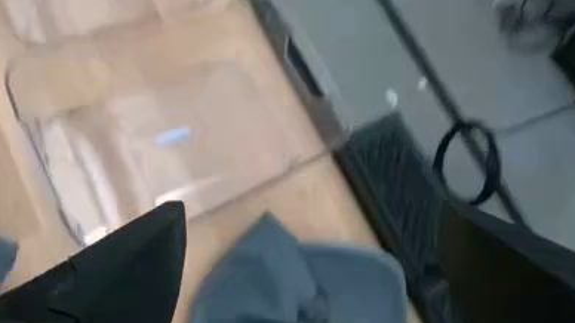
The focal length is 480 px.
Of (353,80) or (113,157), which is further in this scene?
(353,80)

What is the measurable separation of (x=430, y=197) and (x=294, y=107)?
18.4cm

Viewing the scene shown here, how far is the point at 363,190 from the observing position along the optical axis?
1.750 ft

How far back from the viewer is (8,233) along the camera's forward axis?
1.282 feet

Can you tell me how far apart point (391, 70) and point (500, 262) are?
1.77 metres

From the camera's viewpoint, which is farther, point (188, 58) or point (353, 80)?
point (353, 80)

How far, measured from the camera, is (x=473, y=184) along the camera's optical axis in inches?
66.89

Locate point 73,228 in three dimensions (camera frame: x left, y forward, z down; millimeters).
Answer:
(188, 412, 59)

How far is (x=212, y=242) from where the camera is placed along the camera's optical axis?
45.9cm

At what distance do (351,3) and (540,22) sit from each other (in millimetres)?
1015

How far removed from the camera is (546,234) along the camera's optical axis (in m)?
1.81

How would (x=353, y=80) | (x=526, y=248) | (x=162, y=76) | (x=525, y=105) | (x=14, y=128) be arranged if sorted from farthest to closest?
(x=525, y=105) → (x=353, y=80) → (x=162, y=76) → (x=14, y=128) → (x=526, y=248)

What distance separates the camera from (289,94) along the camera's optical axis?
21.65 inches

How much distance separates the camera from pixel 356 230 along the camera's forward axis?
0.53m

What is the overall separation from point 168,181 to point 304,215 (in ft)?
0.48

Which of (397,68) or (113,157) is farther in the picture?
(397,68)

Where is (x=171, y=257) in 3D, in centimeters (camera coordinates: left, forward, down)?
(2.3, 9.4, 1.9)

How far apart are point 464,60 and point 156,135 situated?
1.76 m

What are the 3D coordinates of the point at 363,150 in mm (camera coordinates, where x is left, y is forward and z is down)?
(-85, 547, -13)

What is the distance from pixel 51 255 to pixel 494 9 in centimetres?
222.0

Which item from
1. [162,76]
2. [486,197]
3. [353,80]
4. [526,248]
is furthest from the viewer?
[353,80]

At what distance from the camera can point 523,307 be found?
3.08 inches

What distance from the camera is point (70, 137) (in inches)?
17.18
